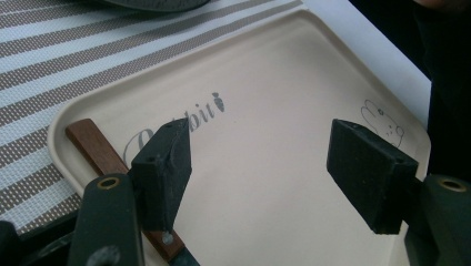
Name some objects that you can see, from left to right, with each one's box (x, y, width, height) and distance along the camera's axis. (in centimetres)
striped placemat: [0, 0, 305, 234], 17.2 cm
beige tray: [48, 11, 382, 255], 23.8 cm
brown wooden handle knife: [66, 119, 118, 143], 14.4 cm

